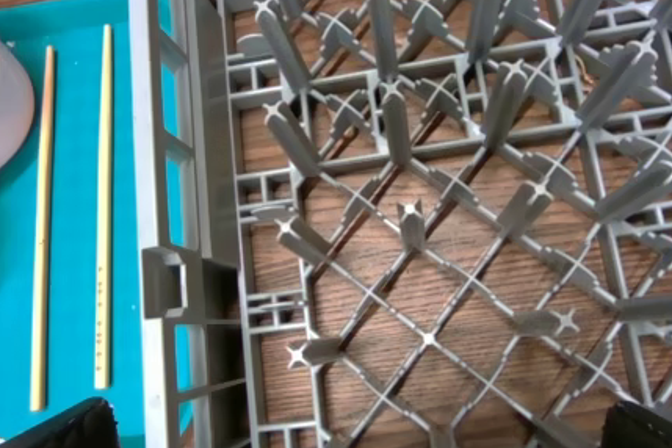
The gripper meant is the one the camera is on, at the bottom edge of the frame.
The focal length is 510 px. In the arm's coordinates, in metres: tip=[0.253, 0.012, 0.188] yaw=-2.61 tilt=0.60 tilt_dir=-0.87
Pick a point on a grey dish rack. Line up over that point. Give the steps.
Grey dish rack: pixel (569, 72)
Going straight down, the gripper lands at: (396, 359)
Error right in the image ≈ 0.100 m
Error up in the image ≈ 0.163 m
Image right, in the arm's axes = (cos(yaw), sin(yaw)) = (cos(-2.61), sin(-2.61)) = (-0.862, -0.507)
Image up, in the arm's axes = (-sin(yaw), cos(yaw)) = (0.507, -0.862)
Move = error right * image right + error up * image up = 0.100 * (-0.862, -0.507) + 0.163 * (0.507, -0.862) = (-0.004, -0.191) m
Target = tip + move = (0.253, 0.012) + (-0.004, -0.191) = (0.249, -0.179) m
Length of the move = sqrt((-0.004)^2 + (-0.191)^2) = 0.191 m
Lined up already (within 0.02 m)? 0.191 >= 0.02, so no
